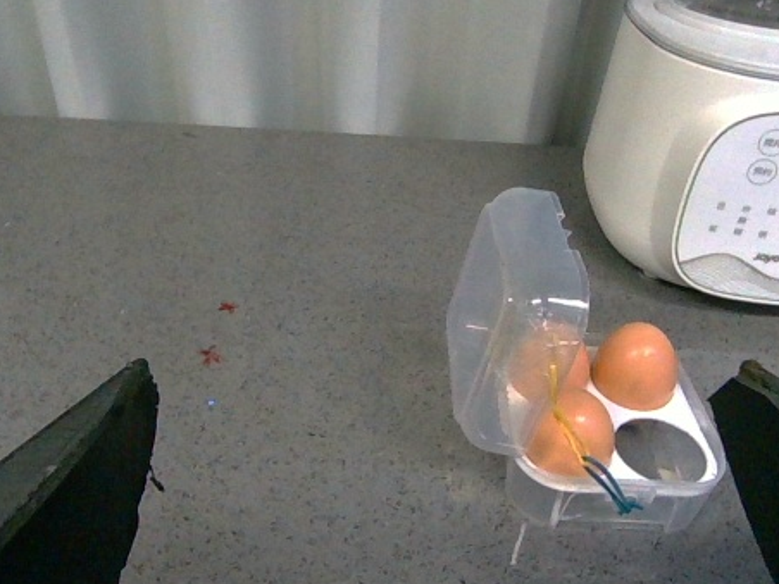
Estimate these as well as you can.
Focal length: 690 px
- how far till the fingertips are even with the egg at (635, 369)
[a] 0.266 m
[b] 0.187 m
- [b] 0.187 m
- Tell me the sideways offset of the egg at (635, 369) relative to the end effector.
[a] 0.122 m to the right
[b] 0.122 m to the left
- [a] 0.122 m to the right
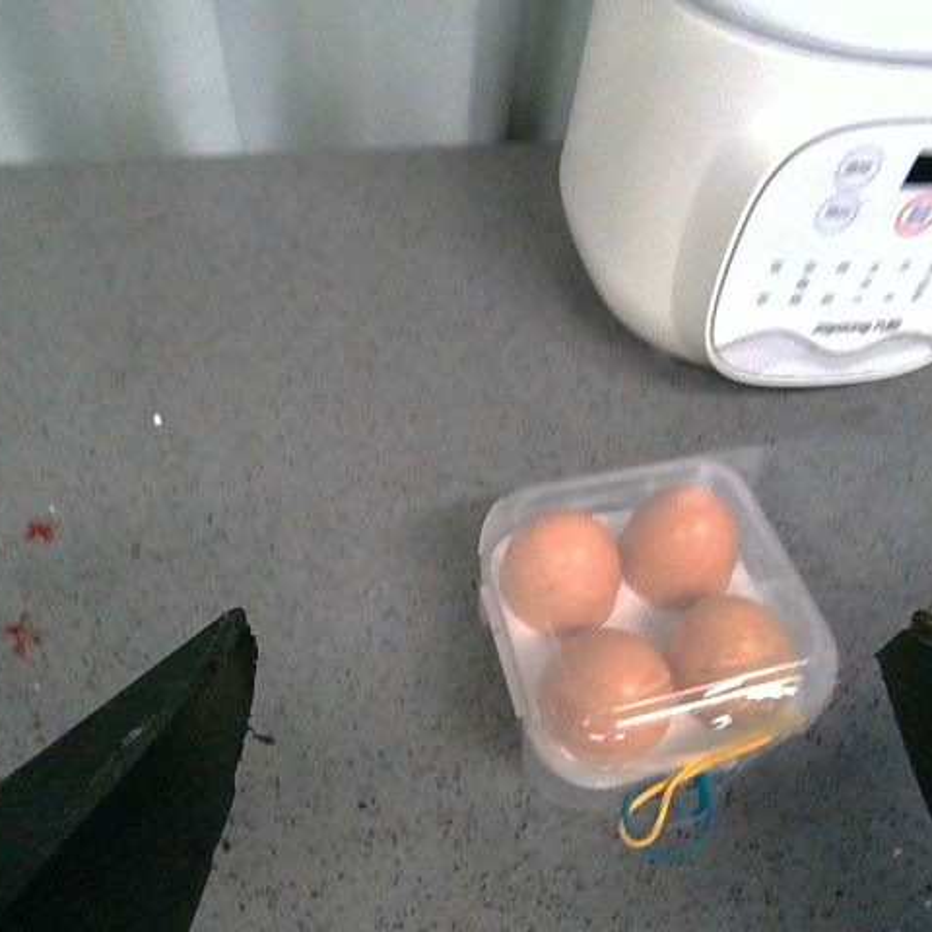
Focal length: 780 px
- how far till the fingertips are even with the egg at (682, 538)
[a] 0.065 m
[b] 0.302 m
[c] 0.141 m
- [c] 0.141 m
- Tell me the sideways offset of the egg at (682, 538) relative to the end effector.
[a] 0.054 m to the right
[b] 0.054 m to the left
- [a] 0.054 m to the right
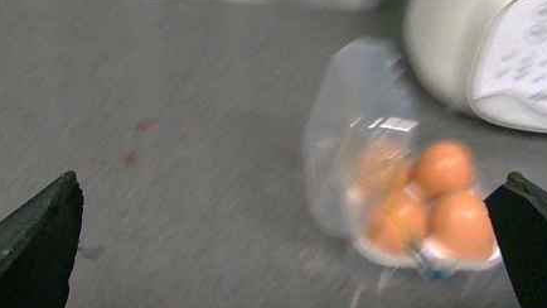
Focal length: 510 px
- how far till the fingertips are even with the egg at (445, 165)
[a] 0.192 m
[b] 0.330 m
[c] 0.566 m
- [a] 0.192 m
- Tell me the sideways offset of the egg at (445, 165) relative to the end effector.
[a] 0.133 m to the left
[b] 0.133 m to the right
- [b] 0.133 m to the right
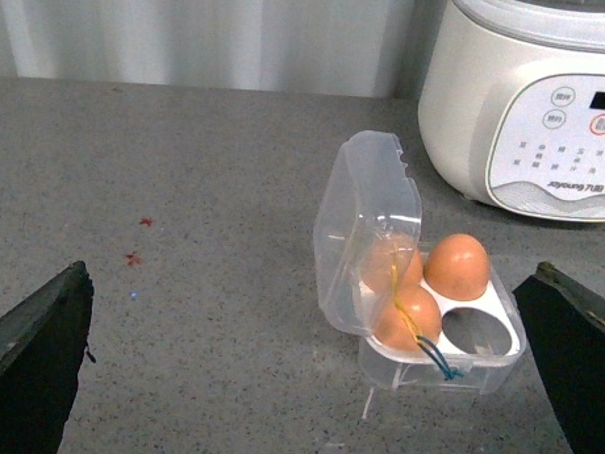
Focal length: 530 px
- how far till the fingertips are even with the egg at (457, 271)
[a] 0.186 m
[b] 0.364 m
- [a] 0.186 m
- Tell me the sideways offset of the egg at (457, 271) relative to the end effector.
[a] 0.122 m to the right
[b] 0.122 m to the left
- [a] 0.122 m to the right
